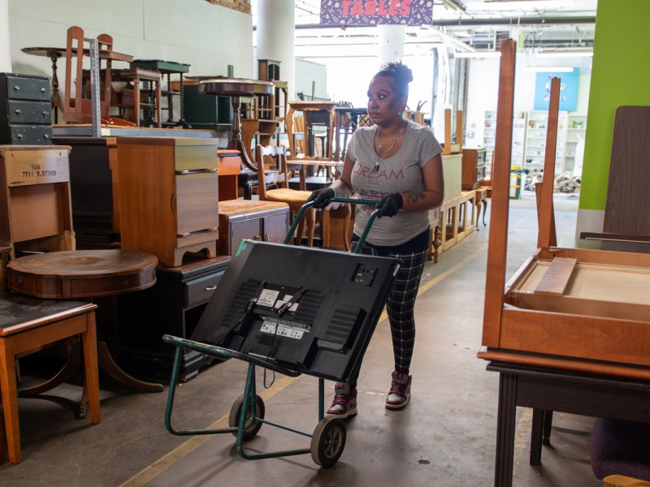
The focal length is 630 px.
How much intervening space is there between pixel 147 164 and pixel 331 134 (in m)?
5.90

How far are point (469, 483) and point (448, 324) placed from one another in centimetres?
244

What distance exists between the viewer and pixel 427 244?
125 inches

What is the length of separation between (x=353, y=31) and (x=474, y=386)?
1718 cm

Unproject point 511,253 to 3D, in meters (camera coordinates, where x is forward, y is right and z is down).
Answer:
(8.13, 2.40, 0.13)

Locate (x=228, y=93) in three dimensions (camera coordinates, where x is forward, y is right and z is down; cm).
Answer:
(699, -106, -166)

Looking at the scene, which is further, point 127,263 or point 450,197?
point 450,197

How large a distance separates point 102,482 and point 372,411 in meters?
1.38

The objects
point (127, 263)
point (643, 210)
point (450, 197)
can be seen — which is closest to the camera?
point (127, 263)

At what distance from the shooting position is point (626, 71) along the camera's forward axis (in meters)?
3.99

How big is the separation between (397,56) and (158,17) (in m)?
6.24

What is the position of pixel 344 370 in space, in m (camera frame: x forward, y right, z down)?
(2.25, 0.07, 0.45)

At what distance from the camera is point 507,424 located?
155 cm

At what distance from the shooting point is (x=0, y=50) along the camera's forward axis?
5449 millimetres

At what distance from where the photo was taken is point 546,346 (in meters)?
1.50

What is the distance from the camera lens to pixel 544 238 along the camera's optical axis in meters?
2.54

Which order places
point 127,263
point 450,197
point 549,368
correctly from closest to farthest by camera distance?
1. point 549,368
2. point 127,263
3. point 450,197

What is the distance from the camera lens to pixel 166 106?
1116cm

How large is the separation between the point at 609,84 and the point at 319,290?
8.95ft

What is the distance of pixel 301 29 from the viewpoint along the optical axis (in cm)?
1798

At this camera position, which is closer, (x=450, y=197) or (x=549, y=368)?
(x=549, y=368)

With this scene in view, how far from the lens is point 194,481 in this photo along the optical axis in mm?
2598

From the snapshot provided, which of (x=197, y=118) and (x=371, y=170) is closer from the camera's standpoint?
(x=371, y=170)
